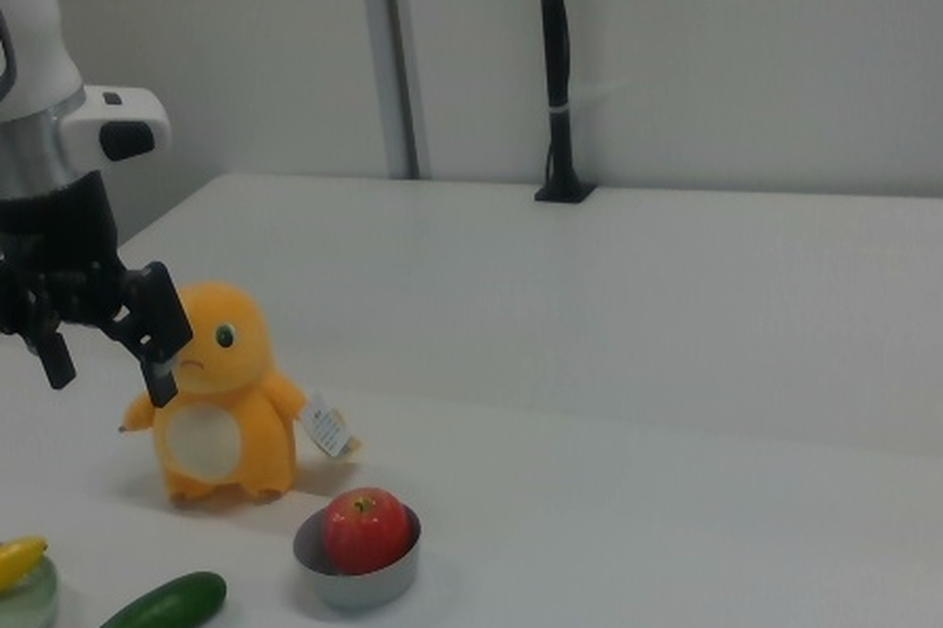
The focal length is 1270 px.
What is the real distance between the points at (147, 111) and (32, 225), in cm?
10.0
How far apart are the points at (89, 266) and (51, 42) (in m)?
0.142
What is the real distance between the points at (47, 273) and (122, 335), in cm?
6.4
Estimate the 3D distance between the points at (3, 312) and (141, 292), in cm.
13.6
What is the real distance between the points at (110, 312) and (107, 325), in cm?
1.1
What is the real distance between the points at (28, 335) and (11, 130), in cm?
18.3
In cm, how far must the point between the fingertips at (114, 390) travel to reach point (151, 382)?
5.5
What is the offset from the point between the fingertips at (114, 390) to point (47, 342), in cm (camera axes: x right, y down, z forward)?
-4.7, -3.4, -0.3
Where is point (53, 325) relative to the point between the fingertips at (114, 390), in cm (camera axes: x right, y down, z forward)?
-4.3, -4.6, -0.1
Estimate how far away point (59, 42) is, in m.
0.756
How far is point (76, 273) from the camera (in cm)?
82.8
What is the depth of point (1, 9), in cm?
70.6
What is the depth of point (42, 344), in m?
0.897
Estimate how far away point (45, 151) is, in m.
0.757
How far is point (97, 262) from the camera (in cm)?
81.6
